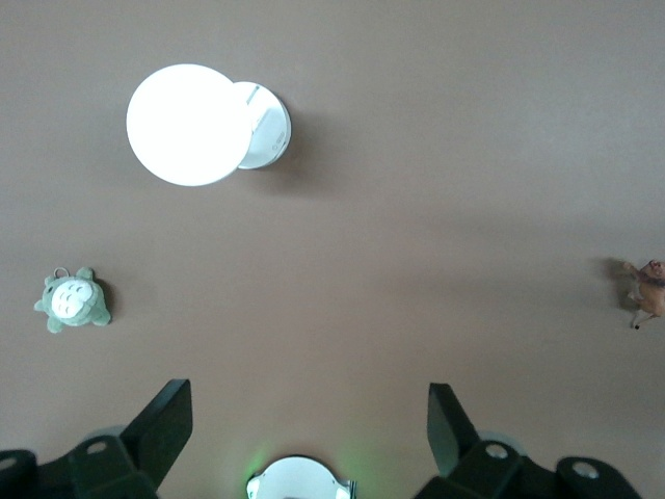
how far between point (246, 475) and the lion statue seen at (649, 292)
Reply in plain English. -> Close to 28.7 inches.
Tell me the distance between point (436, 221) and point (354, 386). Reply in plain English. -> The distance is about 12.1 inches.
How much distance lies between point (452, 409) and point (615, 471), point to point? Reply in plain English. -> approx 1.7 inches
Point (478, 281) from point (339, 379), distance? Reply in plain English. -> The distance is about 11.1 inches.
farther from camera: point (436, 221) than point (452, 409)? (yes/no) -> Yes
